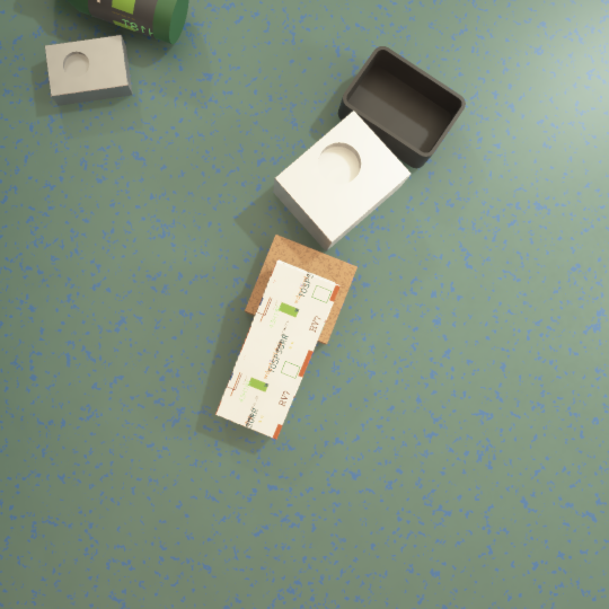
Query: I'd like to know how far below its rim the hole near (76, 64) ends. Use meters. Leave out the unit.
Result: 0.004
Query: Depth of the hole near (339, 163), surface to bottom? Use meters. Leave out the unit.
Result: 0.010
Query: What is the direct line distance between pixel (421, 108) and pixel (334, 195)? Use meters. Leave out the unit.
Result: 0.127
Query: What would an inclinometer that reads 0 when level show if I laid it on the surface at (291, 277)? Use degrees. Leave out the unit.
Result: 12
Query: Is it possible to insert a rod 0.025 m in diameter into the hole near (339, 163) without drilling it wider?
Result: yes
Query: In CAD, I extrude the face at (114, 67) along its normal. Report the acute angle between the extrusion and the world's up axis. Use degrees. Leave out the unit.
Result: 0
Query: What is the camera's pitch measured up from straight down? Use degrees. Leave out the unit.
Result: 7
